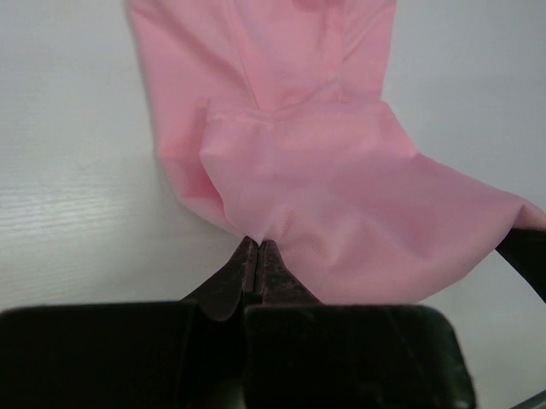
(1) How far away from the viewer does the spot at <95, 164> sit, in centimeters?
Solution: Approximately 22.9 centimeters.
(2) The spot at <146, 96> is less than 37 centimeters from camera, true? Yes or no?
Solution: Yes
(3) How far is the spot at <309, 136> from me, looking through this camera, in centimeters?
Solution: 26.0 centimeters, roughly.
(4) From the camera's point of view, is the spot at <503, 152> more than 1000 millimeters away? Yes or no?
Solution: No
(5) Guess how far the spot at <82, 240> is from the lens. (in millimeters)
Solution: About 223 millimeters from the camera.
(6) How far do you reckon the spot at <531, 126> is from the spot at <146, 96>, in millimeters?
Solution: Around 465 millimeters, point to point.
